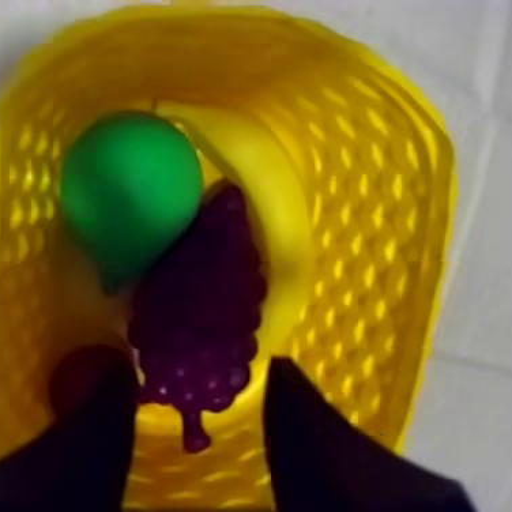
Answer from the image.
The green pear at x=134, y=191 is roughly 2.5 inches across.
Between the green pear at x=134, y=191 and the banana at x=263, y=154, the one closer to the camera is the green pear.
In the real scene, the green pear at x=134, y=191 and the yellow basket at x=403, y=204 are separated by 4.7 inches, point to point.
